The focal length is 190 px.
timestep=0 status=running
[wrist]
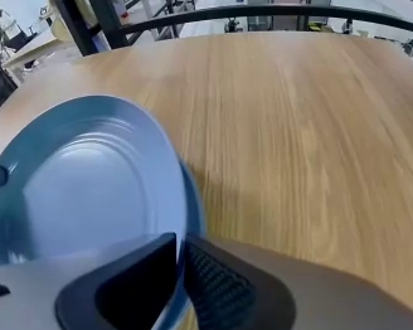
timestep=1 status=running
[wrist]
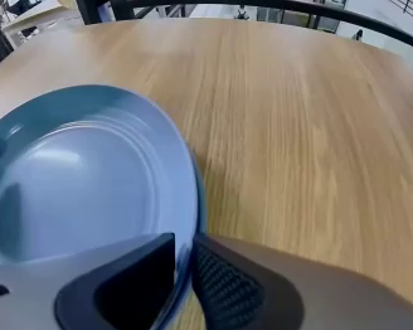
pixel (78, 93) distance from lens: 15 centimeters
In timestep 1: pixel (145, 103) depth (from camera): 14 centimeters
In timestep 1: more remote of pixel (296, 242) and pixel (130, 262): Pixel (296, 242)
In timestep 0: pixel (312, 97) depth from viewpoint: 25 centimeters
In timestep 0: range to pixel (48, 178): 15 centimeters
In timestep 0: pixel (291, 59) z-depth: 30 centimeters
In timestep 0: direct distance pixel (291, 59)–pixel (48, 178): 41 centimeters
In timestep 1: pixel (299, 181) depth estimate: 18 centimeters
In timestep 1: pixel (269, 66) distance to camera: 26 centimeters
